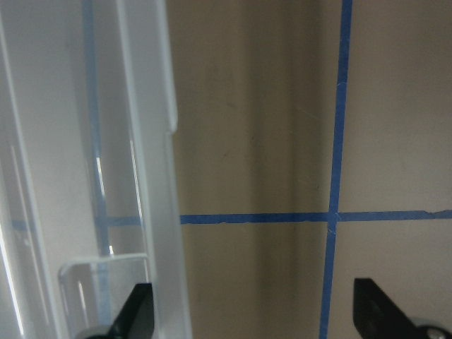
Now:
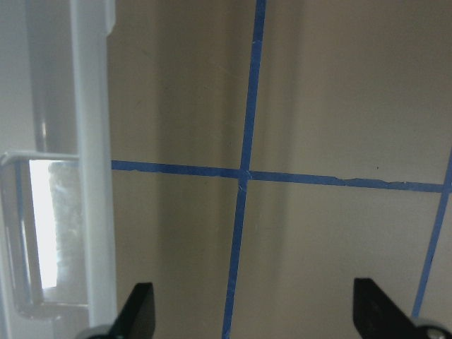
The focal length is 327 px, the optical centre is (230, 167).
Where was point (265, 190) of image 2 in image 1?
[354, 230]
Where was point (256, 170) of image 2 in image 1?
[345, 211]
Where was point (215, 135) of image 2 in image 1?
[303, 180]
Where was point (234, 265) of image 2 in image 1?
[326, 310]
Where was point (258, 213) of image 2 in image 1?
[349, 255]
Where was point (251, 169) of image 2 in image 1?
[339, 210]
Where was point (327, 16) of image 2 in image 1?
[410, 52]
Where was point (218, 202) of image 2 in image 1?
[308, 247]
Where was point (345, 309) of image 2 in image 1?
out of view
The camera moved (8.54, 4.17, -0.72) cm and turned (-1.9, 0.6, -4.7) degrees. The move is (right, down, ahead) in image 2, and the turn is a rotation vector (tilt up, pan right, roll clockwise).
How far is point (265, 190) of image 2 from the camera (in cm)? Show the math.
In image 1: (354, 230)
Lens distortion: small
With the camera's turn undone = (354, 230) rotated by (1.9, -0.6, 4.7) degrees = (344, 228)
Parallax in x = 344 - 265 = 79 px
Pixels from centre = 344 - 230 = 114 px
Depth = (focal length · move right - pixels from centre · move ahead) / parallax = (327 · 8.54 - 114 · (-0.72)) / 79 = (2792.58 - (-82.08)) / 79 = 2874.66 / 79 = 36.4 cm
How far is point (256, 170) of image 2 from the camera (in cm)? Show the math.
In image 1: (345, 211)
Lens distortion: small
With the camera's turn undone = (345, 211) rotated by (1.9, -0.6, 4.7) degrees = (337, 209)
Parallax in x = 337 - 256 = 81 px
Pixels from centre = 337 - 230 = 107 px
Depth = (focal length · move right - pixels from centre · move ahead) / parallax = (327 · 8.54 - 107 · (-0.72)) / 81 = (2792.58 - (-77.04)) / 81 = 2869.62 / 81 = 35.4 cm
